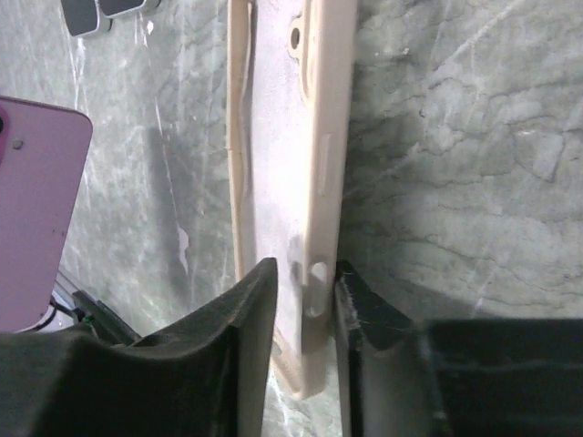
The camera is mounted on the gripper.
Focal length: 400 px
Looking through the camera, the spot at <553, 171> is about 0.092m away.
Looking through the camera, the spot at <318, 350> is about 0.139m away.
Looking through the camera, the spot at <409, 305> is about 0.136m away.
Looking through the camera, the spot at <199, 228> is about 0.240m away.
Looking through the camera, the spot at <466, 396> is about 0.029m away.
Looking through the camera, the spot at <474, 213> is about 0.110m away.
By my estimate, the spot at <394, 88> is 0.118m from the camera.
